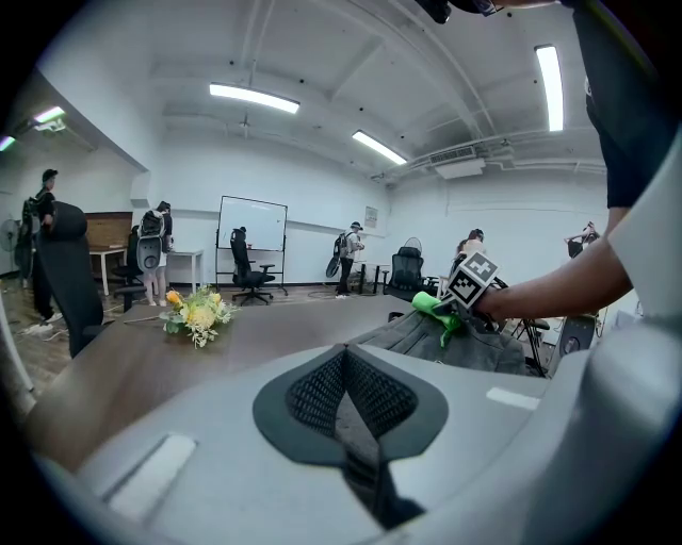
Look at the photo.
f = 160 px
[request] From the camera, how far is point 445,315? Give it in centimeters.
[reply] 34.6
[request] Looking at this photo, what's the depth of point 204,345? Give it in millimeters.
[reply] 275
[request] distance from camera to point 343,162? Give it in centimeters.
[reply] 332.0
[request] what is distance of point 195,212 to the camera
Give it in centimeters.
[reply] 220.4
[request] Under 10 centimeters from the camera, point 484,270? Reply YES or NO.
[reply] NO
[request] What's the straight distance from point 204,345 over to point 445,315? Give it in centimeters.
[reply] 57.3
